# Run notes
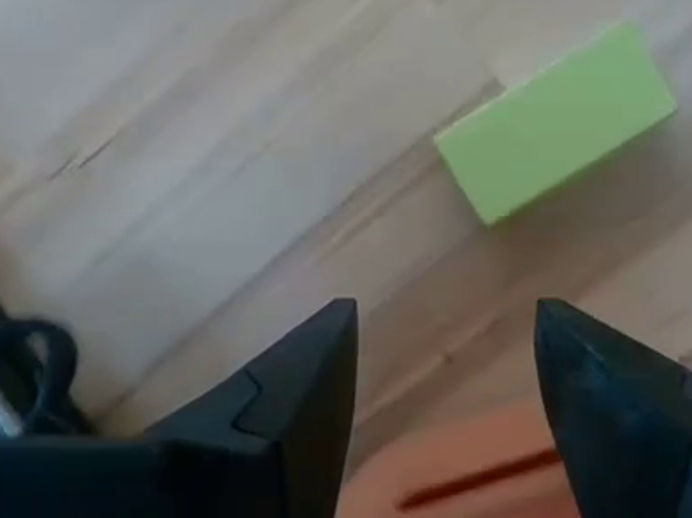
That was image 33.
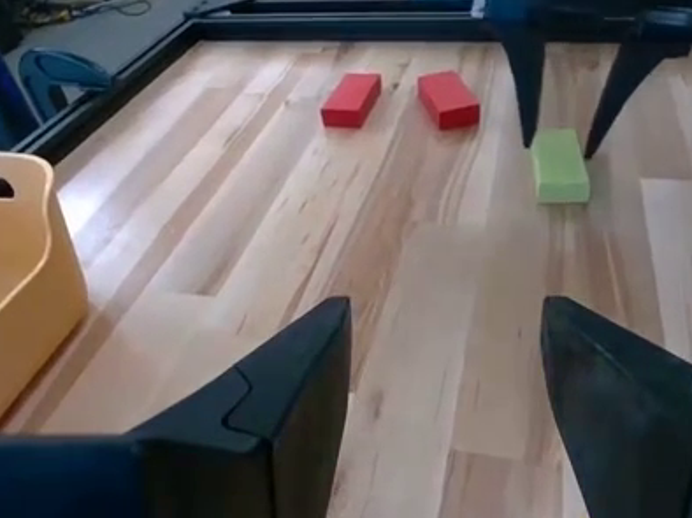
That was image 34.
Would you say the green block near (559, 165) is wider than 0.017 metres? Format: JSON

{"estimate": true}

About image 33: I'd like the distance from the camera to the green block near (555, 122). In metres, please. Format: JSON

{"estimate_m": 0.153}

